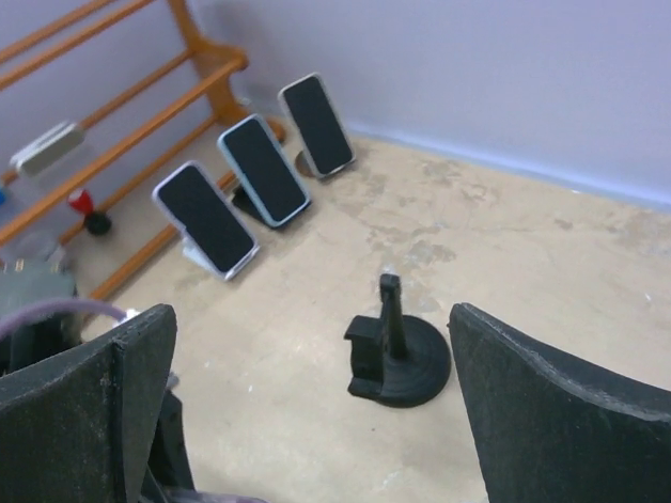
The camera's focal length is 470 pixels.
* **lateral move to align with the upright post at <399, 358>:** Right 0.092 meters
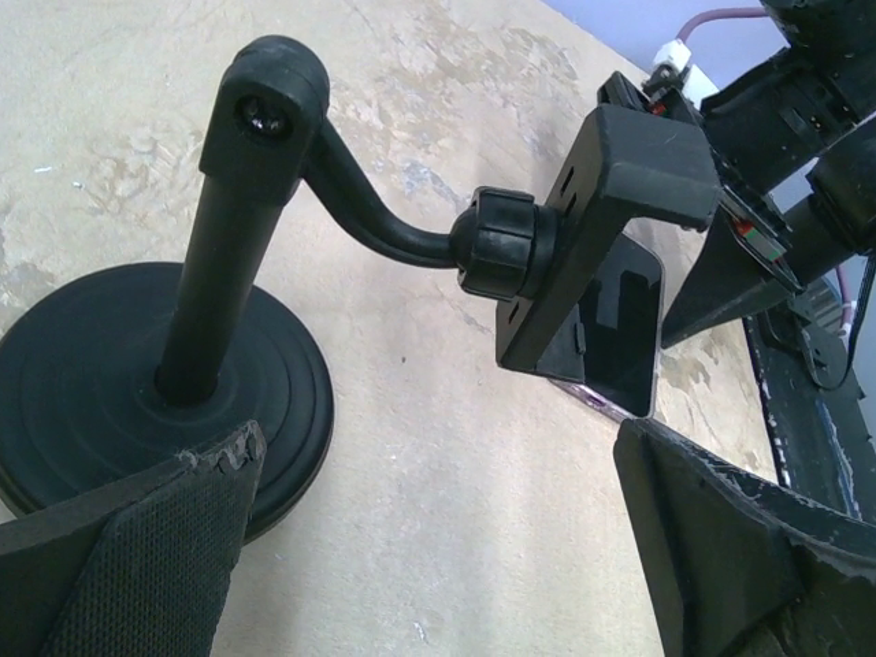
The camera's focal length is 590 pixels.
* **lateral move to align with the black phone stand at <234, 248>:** Left 0.050 meters
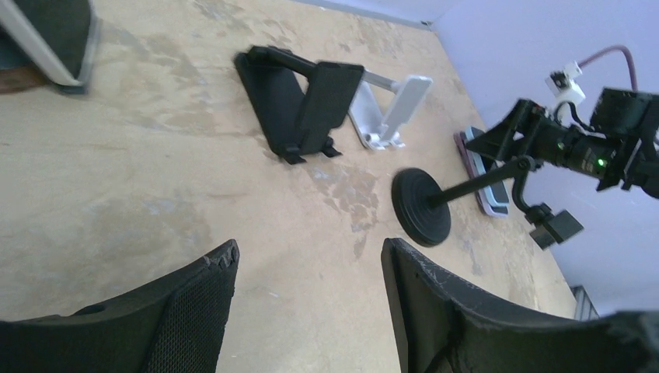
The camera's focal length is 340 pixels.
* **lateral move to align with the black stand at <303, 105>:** Left 0.019 meters
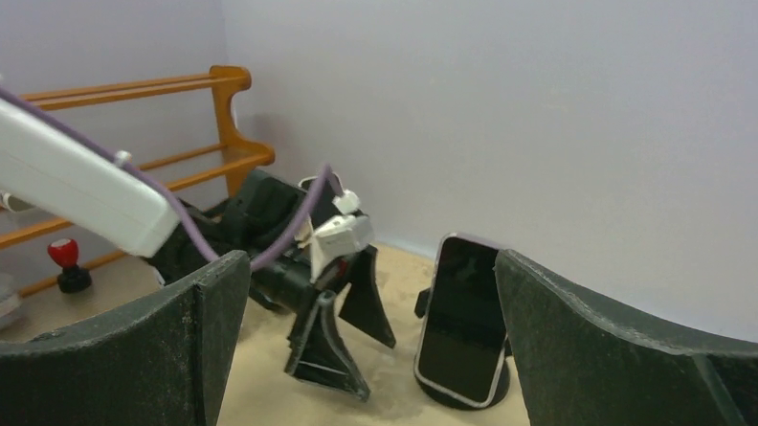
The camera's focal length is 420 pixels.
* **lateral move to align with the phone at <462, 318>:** Right 0.088 meters
